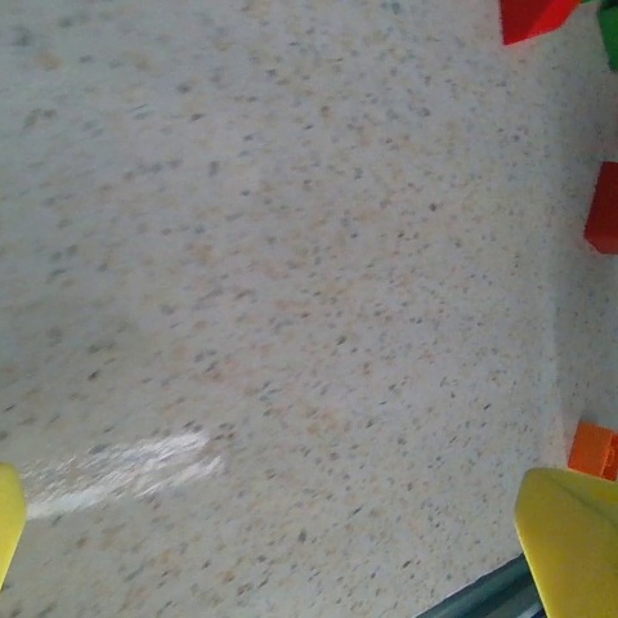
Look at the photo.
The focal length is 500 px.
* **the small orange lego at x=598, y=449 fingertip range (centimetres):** 31.0
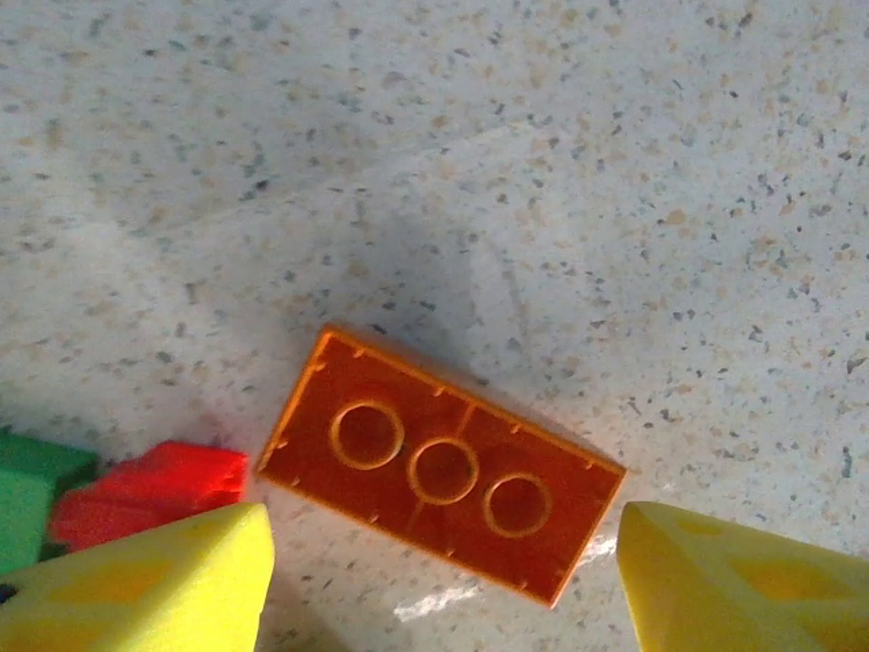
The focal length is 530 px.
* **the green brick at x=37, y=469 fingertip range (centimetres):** 8.3
